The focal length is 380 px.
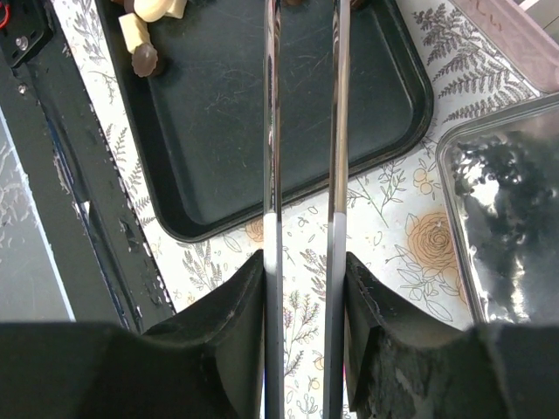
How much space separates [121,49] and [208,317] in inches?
13.87

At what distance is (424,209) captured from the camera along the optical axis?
260 mm

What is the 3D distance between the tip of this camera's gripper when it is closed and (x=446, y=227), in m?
0.149

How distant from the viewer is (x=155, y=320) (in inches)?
14.24

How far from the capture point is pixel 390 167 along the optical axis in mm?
271

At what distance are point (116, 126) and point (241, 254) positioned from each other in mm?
190

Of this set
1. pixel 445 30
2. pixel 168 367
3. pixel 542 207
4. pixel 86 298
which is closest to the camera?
pixel 168 367

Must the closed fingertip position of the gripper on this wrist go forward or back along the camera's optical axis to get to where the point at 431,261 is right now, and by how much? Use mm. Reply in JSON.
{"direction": "forward", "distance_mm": 109}

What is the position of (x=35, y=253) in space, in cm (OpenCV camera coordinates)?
(-26.8, 4.9, 43.4)

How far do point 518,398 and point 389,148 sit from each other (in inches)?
9.76

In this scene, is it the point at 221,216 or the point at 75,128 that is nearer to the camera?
the point at 221,216

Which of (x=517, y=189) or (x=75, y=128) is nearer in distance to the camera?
(x=517, y=189)

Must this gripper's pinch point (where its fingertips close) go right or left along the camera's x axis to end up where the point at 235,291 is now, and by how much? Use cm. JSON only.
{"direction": "left", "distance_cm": 2.2}

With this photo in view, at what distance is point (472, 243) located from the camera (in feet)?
0.798

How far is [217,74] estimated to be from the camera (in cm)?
33.7

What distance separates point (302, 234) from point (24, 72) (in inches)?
15.05

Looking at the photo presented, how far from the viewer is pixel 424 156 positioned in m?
0.261

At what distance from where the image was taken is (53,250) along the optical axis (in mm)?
421

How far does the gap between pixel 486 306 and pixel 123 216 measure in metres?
0.329

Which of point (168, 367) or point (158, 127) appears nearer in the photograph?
point (168, 367)

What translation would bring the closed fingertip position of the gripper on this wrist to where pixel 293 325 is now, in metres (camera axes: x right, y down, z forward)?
(0.001, 0.073, 0.153)

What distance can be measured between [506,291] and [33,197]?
47.0cm

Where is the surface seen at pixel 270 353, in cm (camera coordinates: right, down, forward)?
(-0.3, 4.4, 11.6)

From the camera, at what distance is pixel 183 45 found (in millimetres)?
354

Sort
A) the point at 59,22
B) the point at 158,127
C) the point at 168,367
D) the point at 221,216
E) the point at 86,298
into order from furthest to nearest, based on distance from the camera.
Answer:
1. the point at 59,22
2. the point at 86,298
3. the point at 158,127
4. the point at 221,216
5. the point at 168,367

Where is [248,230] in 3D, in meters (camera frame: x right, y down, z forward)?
(-0.025, 0.017, 0.321)

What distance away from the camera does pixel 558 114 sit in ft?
0.732
